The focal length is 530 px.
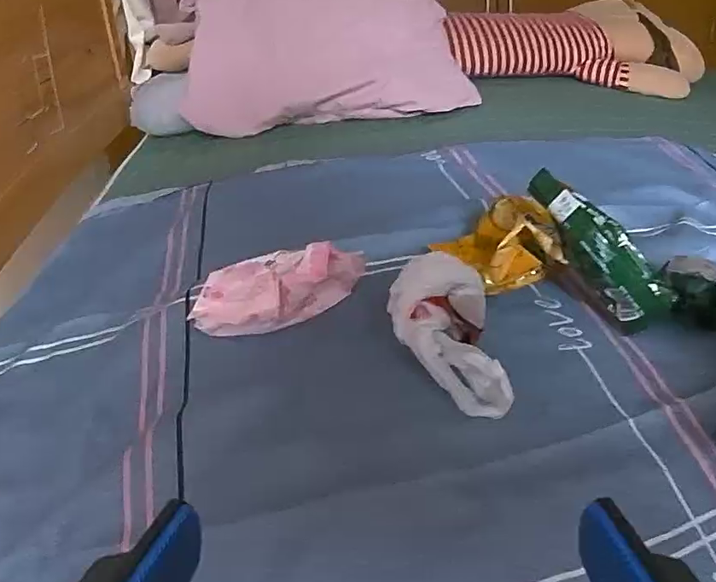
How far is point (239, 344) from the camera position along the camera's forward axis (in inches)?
15.44

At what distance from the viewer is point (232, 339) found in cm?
39.9

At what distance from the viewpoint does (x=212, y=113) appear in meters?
0.804

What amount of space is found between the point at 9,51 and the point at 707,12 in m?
1.788

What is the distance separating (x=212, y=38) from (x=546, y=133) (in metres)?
0.563

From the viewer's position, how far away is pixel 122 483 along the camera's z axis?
29.3 centimetres

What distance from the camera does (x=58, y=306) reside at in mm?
472

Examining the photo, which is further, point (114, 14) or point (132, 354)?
point (114, 14)

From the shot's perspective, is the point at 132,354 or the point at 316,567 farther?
the point at 132,354

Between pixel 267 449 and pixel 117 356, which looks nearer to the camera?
pixel 267 449

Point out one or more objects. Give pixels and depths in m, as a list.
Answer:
- pink wrapper (273,290): 0.377 m
- yellow wrapper (499,247): 0.377 m
- white crumpled bag (452,337): 0.329 m
- striped doll (546,43): 0.988 m
- green packet (606,252): 0.342 m
- pink pillow (316,47): 0.826 m

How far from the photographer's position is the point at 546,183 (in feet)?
1.196

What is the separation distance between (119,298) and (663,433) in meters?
0.469

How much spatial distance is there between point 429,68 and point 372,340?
0.642 metres

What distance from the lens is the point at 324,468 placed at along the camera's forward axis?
295mm

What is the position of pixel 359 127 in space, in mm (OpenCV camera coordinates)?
(1, -255, 790)

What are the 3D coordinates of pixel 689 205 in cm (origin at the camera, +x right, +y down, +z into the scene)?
(38.5, -11.4, 52.3)

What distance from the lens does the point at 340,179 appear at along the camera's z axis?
0.624 m
